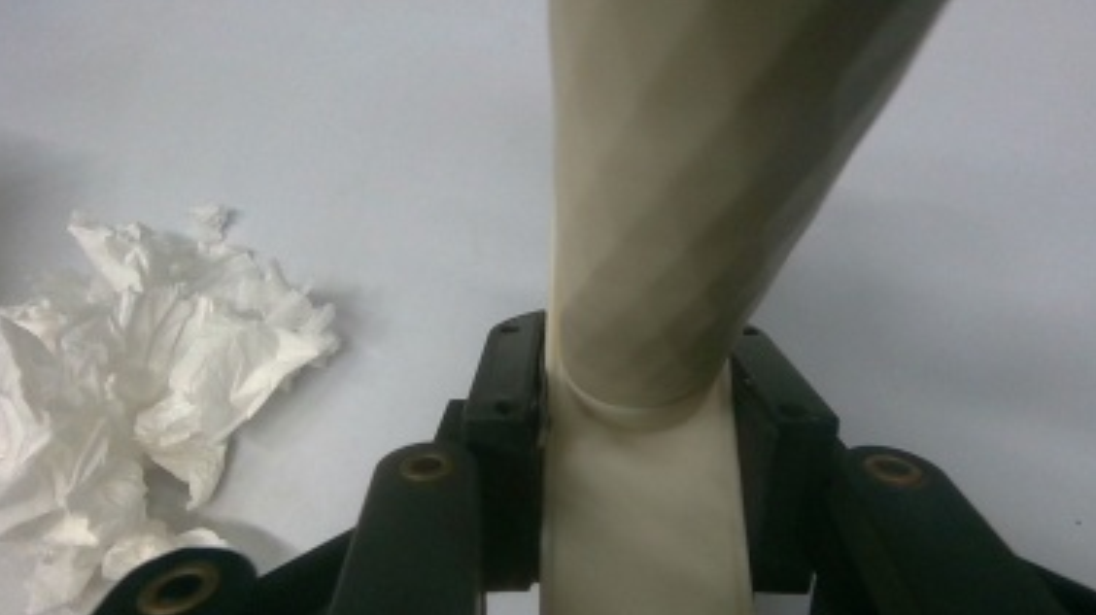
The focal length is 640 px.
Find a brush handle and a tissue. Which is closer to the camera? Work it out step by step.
Brush handle: at (642, 424), depth: about 8.6 cm
Tissue: at (118, 392), depth: about 18.4 cm
Depths: 8.6 < 18.4
Closer: brush handle
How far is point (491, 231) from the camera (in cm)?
21.7
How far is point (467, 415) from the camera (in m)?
0.080
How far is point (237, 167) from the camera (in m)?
0.264
